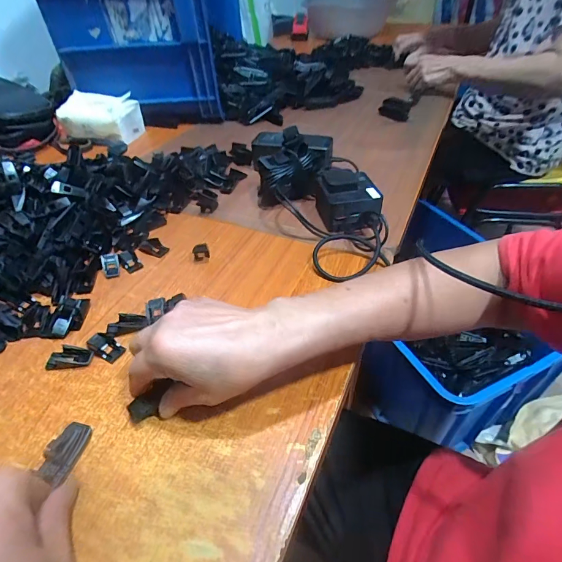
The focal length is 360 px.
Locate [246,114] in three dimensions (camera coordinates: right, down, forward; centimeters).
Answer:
(-7.7, -36.9, 80.5)

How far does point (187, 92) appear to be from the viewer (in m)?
0.772

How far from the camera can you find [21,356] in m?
0.364

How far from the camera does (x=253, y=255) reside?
1.500 ft

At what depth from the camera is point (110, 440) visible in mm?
295

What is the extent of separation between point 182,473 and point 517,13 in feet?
3.925

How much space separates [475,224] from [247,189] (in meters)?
0.766

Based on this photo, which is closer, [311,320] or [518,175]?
[311,320]

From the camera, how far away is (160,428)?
299 millimetres

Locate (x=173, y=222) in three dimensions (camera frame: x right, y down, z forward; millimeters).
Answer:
(-154, -84, 522)

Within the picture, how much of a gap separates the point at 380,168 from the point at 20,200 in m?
0.543

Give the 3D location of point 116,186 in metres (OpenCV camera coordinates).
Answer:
(-0.240, -0.138, 0.532)

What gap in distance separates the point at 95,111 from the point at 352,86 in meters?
0.603

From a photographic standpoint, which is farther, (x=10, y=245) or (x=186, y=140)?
(x=186, y=140)

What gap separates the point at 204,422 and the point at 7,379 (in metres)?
0.202

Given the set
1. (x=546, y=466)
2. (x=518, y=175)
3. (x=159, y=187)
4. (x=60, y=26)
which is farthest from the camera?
(x=518, y=175)

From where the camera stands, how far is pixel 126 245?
48.3cm

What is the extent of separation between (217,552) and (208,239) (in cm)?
34.4

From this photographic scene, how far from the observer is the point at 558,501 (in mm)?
211

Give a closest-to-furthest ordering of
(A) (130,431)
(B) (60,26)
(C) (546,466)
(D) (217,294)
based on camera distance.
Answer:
(C) (546,466) → (A) (130,431) → (D) (217,294) → (B) (60,26)

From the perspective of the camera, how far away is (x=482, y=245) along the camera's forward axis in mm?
326

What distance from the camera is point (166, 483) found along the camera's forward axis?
0.883 feet

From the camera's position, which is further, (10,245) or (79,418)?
(10,245)
